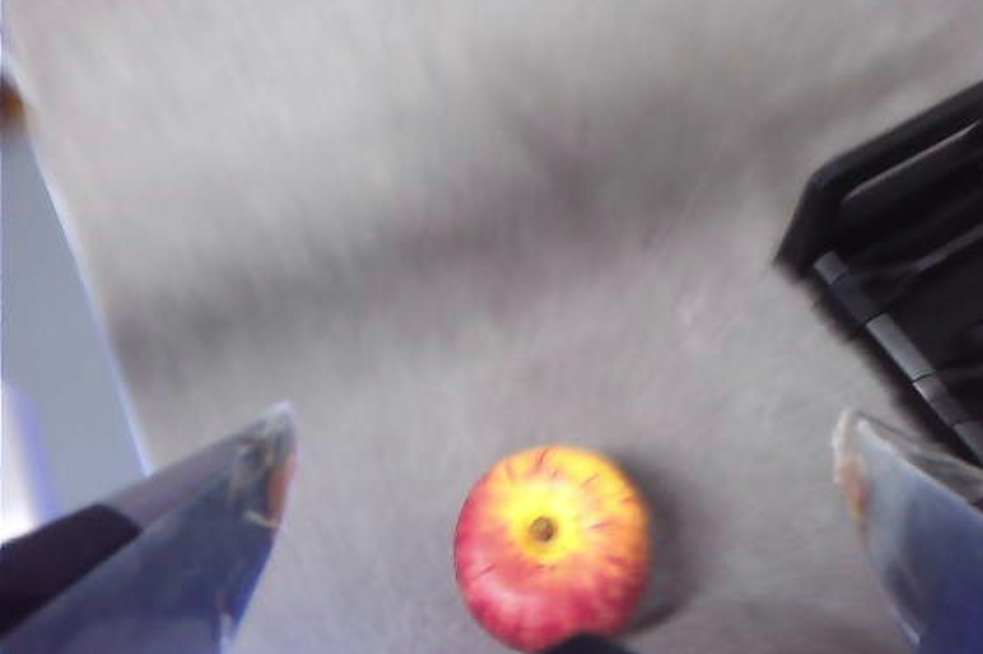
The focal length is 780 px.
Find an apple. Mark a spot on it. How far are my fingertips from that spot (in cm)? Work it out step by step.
Where the fingertips would meet: at (572, 433), depth ≈ 13.4 cm
Apple: at (554, 543), depth ≈ 26.5 cm
Ahead = object depth - fingertip depth = 26.5 - 13.4 = 13.1 cm
Right of the fingertips ≈ -0.6 cm
Down from the fingertips ≈ 6.2 cm
Straight-line distance = √(ahead² + right² + down²) = √(13.1² + (-0.6)² + 6.2²) = 14.5 cm
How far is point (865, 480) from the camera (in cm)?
11.7
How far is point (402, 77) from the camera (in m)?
0.45
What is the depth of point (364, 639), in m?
0.31
